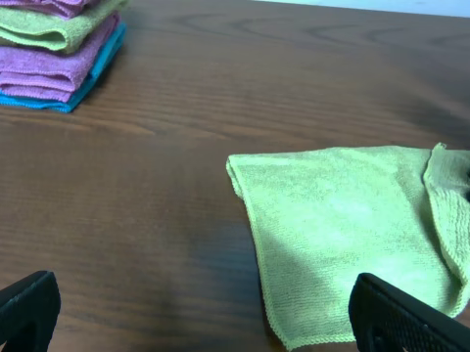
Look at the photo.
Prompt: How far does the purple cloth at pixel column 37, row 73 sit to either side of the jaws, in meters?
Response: 0.157 meters to the left

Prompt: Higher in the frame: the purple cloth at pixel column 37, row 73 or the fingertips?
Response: The purple cloth at pixel column 37, row 73

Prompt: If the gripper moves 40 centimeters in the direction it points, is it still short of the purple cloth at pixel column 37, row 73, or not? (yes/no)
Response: No

